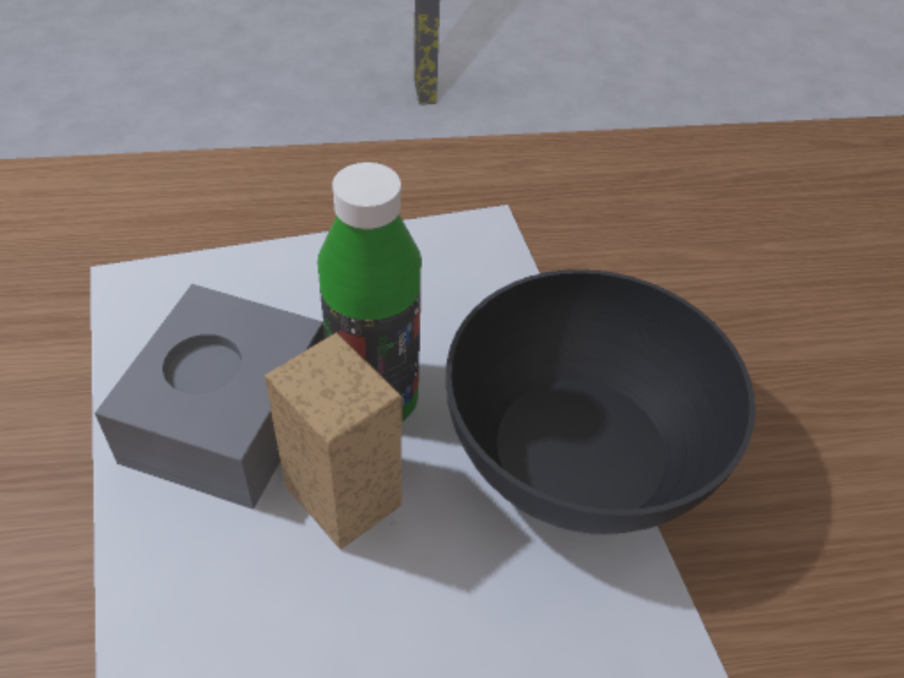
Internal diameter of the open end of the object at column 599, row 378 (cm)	14.8 centimetres
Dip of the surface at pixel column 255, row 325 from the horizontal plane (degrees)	0°
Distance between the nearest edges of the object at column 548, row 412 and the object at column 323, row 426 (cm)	2.7 centimetres
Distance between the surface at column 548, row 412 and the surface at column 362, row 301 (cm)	14.4 centimetres
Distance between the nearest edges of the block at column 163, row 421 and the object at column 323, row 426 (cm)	1.0 centimetres
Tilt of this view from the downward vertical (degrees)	41°
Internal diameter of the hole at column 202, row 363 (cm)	4.0 centimetres
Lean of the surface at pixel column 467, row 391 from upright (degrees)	25°
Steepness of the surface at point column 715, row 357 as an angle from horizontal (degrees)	79°
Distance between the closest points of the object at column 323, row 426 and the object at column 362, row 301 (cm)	1.4 centimetres
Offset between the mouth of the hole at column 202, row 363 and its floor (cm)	0.8 centimetres
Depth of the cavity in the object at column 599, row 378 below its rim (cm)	6.1 centimetres
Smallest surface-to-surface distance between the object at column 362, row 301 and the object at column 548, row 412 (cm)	1.9 centimetres
